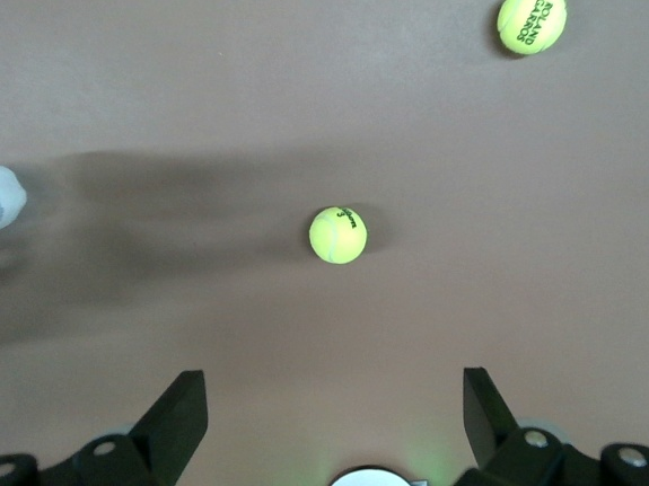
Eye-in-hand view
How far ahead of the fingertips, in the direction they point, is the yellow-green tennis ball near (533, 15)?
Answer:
0.295 metres
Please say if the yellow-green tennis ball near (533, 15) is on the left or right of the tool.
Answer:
Right
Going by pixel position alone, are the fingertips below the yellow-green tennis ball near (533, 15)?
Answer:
Yes
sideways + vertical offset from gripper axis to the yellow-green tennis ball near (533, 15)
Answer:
0.182 metres to the right; 0.228 metres up
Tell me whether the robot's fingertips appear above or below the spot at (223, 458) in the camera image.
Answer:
Above
